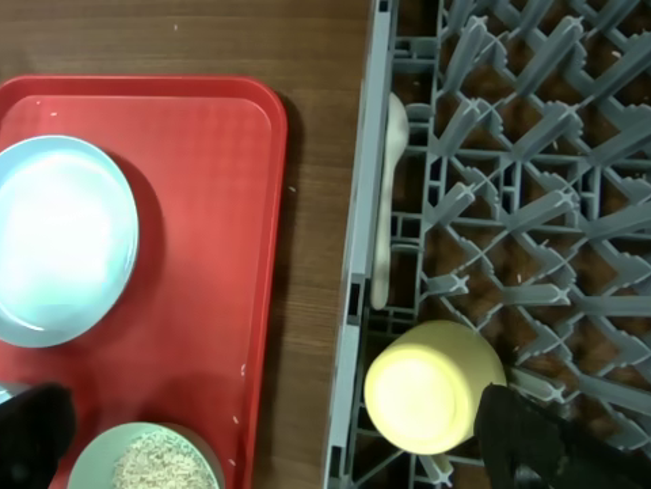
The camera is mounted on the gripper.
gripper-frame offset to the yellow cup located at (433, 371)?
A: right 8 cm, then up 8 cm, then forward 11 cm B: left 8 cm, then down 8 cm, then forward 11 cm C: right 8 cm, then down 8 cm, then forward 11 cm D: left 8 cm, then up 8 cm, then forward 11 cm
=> C
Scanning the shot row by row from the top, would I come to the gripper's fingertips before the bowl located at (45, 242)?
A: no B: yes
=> A
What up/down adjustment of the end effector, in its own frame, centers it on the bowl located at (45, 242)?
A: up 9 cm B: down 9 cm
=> B
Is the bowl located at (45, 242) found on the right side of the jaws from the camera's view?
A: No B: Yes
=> A
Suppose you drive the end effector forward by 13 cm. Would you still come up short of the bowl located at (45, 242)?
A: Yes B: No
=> A
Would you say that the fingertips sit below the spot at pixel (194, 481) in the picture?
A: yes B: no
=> B
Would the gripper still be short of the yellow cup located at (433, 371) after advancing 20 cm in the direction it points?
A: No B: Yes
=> A
